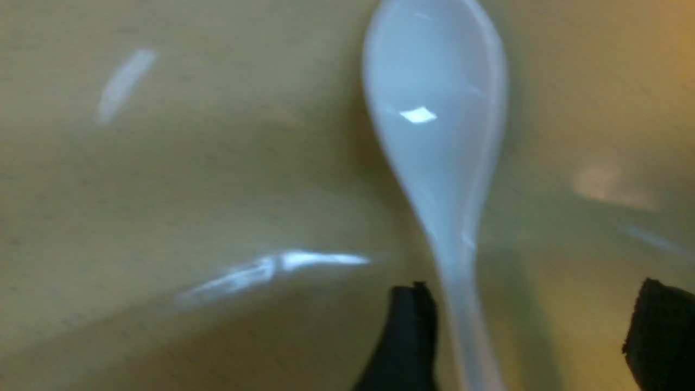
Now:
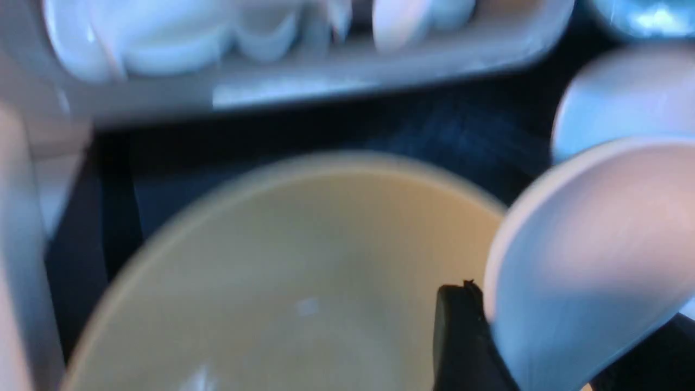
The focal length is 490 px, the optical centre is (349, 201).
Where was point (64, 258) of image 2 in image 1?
out of view
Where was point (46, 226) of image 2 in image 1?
out of view
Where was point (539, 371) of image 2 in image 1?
moved
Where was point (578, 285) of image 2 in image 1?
moved
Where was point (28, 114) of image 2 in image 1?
out of view
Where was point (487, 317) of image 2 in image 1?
on the gripper
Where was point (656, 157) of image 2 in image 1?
moved
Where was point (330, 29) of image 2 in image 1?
out of view
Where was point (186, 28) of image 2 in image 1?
out of view
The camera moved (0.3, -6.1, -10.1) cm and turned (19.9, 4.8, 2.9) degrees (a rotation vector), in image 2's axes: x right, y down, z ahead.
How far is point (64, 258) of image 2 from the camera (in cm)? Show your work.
Same point in image 1: out of view, so can't triangulate
Estimated depth ~ 21.7 cm
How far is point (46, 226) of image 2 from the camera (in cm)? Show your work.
Same point in image 1: out of view, so can't triangulate
Estimated depth ~ 22.6 cm
